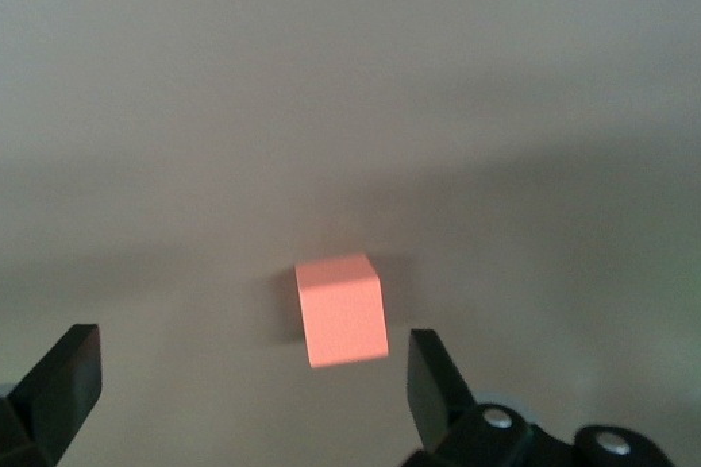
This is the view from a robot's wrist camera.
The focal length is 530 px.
**Question:** Not the length, the width: how wide is the pale pink block at 339,289? Reply in plain English.
**Answer:** It's about 2.3 inches across.

**Question:** Looking at this photo, what's the depth of the pale pink block at 339,289? Reply in plain English.
**Answer:** Around 15.0 inches.

